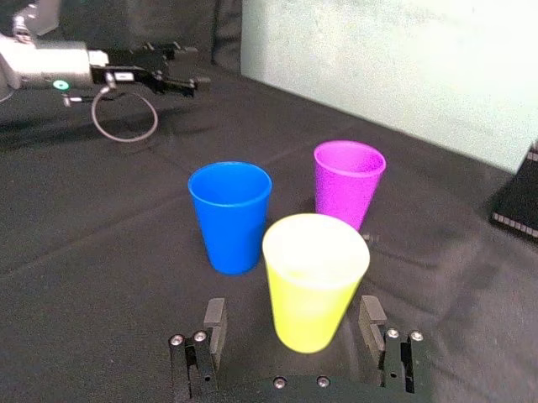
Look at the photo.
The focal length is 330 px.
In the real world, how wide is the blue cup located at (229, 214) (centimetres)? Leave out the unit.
5.5
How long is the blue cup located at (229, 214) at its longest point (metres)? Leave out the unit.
0.093
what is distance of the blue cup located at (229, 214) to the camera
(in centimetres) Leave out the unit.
23.7
